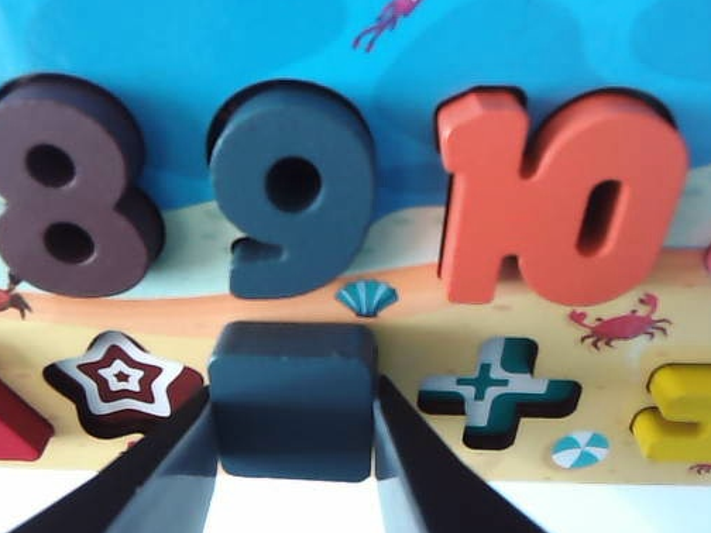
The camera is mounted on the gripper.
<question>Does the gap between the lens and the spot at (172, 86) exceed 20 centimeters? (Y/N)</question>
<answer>N</answer>
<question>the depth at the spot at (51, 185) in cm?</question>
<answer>It's roughly 10.4 centimeters from the lens.</answer>
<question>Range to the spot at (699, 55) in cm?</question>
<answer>About 10.1 centimeters from the camera.</answer>
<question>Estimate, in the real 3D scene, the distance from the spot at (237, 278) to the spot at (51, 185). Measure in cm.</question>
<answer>They're about 3.4 centimeters apart.</answer>
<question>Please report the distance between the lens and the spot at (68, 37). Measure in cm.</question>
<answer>About 9.8 centimeters from the camera.</answer>
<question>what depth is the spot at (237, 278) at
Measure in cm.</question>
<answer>It's 11.5 centimeters away.</answer>
